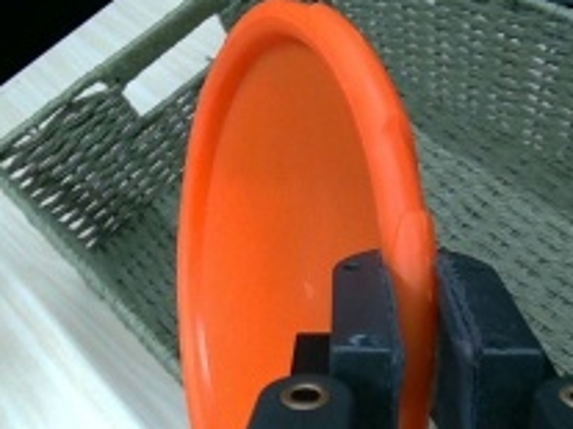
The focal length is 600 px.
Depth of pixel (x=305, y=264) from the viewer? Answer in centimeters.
19.8 cm

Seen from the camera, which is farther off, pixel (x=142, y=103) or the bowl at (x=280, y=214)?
pixel (x=142, y=103)

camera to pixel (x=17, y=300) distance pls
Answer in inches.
17.7 in

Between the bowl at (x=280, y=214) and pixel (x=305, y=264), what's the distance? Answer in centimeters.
2.1 cm

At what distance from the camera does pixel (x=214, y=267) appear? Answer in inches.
9.6 in

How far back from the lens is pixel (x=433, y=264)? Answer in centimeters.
9.3 cm

